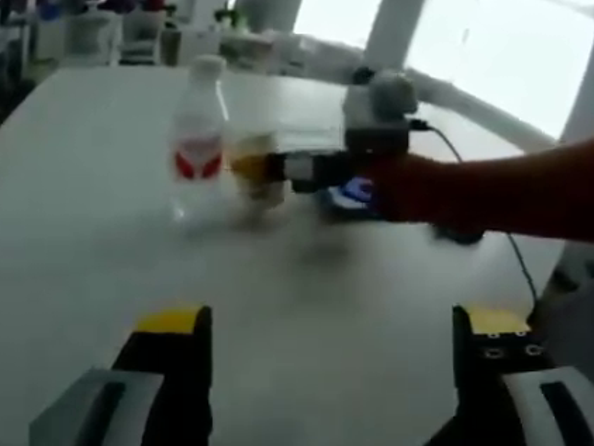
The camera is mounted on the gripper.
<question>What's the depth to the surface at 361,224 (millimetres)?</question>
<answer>403 millimetres</answer>
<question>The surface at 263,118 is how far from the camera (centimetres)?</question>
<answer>66.1 centimetres</answer>
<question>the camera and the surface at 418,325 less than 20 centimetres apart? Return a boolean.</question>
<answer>false</answer>
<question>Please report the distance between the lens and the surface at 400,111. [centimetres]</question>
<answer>25.2 centimetres</answer>
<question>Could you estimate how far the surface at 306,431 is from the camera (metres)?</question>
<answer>0.173 metres</answer>
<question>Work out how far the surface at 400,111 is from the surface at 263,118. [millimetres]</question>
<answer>466 millimetres</answer>
